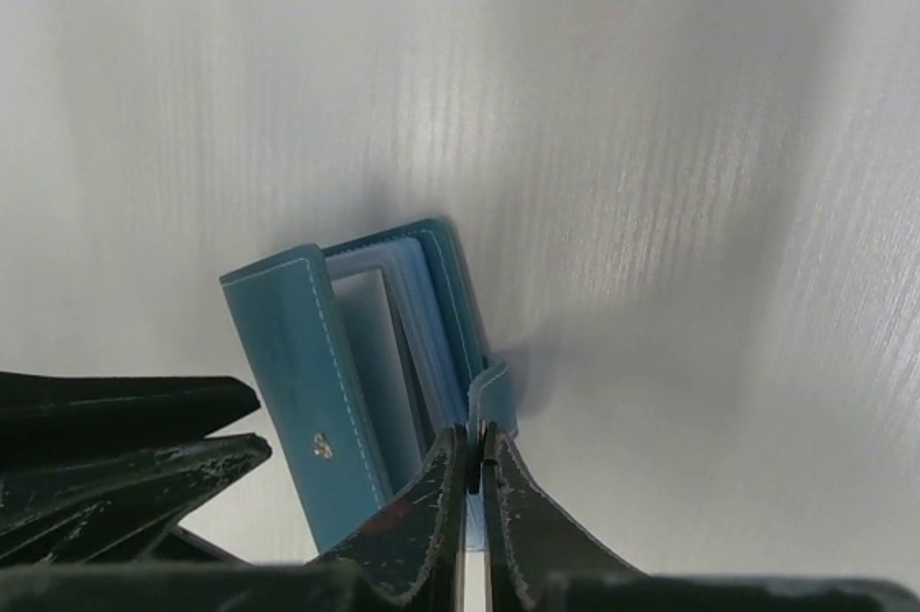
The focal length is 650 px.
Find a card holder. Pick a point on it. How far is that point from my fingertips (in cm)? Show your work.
Where the fingertips would meet: at (479, 442), depth ≈ 14.9 cm
Card holder: at (384, 344), depth ≈ 17.5 cm
Forward = object depth - fingertip depth = 17.5 - 14.9 = 2.6 cm
Right of the fingertips ≈ -2.6 cm
Down from the fingertips ≈ -2.3 cm
Straight-line distance = sqrt(forward^2 + right^2 + down^2) = sqrt(2.6^2 + (-2.6)^2 + (-2.3)^2) = 4.3 cm
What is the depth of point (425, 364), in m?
0.172
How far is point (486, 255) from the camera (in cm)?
17.6
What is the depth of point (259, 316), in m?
0.176
